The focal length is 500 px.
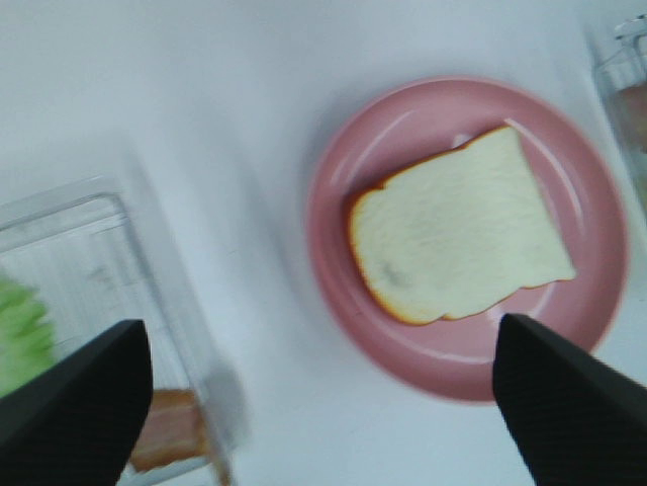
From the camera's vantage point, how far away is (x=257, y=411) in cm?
32.8

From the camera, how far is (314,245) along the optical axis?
0.31 metres

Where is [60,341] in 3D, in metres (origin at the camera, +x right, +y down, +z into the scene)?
(-0.168, 0.077, 0.323)

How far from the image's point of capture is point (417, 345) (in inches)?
12.85

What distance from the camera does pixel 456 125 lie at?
13.18 inches

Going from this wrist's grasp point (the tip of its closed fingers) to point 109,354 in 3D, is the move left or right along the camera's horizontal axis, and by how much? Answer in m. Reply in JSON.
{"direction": "left", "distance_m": 0.042}

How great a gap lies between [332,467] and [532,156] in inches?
9.66

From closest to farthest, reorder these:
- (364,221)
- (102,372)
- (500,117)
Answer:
1. (102,372)
2. (364,221)
3. (500,117)

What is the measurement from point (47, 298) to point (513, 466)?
32.6 cm

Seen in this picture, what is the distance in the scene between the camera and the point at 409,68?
0.34 metres

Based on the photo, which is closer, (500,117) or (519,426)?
(519,426)

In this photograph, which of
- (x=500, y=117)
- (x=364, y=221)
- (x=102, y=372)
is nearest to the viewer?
(x=102, y=372)

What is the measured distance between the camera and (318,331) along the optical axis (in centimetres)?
33.3

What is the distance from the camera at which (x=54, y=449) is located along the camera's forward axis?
0.262 ft

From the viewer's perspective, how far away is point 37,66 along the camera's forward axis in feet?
1.08

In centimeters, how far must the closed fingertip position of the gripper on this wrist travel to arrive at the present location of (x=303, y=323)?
21.6

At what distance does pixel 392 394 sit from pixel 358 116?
18.3cm

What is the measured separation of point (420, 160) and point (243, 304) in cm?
14.8

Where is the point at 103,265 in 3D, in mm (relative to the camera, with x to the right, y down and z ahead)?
(-142, 29, 327)

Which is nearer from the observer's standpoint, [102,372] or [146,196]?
[102,372]

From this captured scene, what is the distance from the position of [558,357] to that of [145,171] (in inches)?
11.48

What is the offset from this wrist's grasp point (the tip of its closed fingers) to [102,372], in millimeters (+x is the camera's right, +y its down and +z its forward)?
(-42, -3, -25)

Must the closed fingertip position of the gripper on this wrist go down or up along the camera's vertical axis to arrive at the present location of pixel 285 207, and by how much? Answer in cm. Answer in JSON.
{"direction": "up", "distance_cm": 4.1}

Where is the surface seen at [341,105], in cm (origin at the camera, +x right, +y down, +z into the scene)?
(1.3, -7.9, 34.1)

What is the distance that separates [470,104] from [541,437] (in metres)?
0.27

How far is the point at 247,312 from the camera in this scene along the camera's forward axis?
0.33 metres

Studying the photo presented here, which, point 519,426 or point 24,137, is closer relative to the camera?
point 519,426
